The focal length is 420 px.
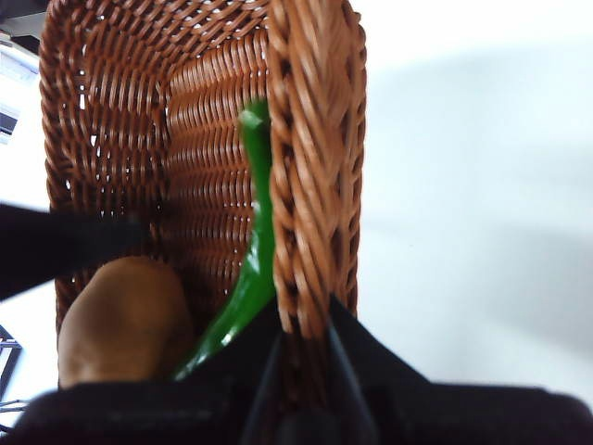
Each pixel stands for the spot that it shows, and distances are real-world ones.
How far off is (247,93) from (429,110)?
190 mm

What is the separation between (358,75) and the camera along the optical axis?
0.417 ft

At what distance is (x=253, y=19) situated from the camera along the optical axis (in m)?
0.202

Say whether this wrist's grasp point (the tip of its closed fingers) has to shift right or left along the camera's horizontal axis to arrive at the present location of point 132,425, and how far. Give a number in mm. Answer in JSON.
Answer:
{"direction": "left", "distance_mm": 22}

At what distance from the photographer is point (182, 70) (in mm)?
237

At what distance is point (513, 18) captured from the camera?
325 mm

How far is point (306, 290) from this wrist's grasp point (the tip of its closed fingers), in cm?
3.1

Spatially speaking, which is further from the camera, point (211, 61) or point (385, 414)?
point (211, 61)

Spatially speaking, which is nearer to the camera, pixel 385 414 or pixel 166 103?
pixel 385 414

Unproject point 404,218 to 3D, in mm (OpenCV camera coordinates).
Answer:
(79, -2, 326)

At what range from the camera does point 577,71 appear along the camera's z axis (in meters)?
0.289

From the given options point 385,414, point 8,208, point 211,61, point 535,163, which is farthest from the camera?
point 535,163

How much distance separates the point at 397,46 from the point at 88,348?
340mm

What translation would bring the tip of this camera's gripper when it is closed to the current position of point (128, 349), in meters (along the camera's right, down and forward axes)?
(-0.077, 0.030, 0.050)

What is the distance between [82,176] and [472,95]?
0.278 meters

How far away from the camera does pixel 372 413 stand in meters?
0.071

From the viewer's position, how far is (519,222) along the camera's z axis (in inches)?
11.07

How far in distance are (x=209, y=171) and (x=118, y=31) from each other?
3.59 inches

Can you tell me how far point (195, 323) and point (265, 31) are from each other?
6.02 inches

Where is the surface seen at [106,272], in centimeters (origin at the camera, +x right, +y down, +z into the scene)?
(-9.6, 2.5, 20.3)

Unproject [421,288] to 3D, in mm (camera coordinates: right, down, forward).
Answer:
(85, 49, 305)

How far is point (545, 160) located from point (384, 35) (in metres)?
0.192

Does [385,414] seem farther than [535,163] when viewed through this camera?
No

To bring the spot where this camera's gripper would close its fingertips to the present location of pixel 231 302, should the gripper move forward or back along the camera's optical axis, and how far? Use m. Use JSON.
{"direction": "forward", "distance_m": 0.047}

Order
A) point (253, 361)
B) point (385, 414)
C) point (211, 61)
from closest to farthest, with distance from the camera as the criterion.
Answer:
point (385, 414), point (253, 361), point (211, 61)

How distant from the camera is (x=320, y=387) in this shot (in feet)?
0.349

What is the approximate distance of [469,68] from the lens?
0.333 meters
